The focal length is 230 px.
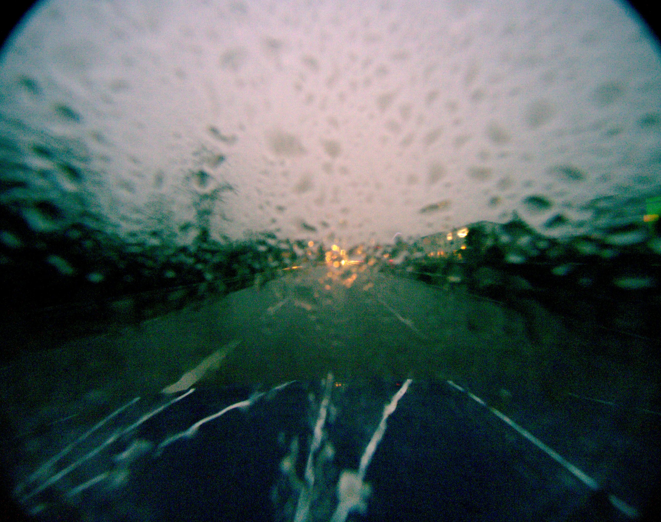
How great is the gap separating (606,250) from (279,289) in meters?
26.2

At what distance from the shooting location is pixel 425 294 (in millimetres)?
10553

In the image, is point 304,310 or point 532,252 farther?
point 532,252

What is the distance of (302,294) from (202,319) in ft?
17.4

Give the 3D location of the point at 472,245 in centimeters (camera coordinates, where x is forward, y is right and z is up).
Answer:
(6117, 3708, 491)

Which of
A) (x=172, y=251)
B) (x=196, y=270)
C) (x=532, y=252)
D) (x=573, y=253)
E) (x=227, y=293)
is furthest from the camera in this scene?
(x=172, y=251)

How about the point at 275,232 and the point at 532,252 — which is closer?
the point at 532,252

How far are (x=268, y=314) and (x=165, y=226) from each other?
6845 cm

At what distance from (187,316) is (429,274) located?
48.9ft

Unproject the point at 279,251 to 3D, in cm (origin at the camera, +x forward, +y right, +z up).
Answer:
(6553, -1464, 341)

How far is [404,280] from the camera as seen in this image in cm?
1759

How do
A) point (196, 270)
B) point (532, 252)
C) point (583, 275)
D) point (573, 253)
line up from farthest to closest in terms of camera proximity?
point (532, 252), point (573, 253), point (196, 270), point (583, 275)

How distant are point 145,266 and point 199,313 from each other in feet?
33.7

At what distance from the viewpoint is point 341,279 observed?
20.4 m

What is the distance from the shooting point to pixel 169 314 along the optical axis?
858cm

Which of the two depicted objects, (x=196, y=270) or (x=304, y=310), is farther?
(x=196, y=270)

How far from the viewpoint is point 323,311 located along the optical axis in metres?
7.72

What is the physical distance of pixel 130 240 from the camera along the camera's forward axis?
4397cm

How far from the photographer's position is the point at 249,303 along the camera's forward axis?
390 inches

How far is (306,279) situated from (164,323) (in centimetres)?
1409

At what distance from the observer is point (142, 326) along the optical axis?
6.75 meters

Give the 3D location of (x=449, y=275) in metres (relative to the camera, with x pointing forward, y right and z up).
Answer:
(12.78, 6.49, -0.63)

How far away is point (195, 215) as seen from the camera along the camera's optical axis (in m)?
25.5
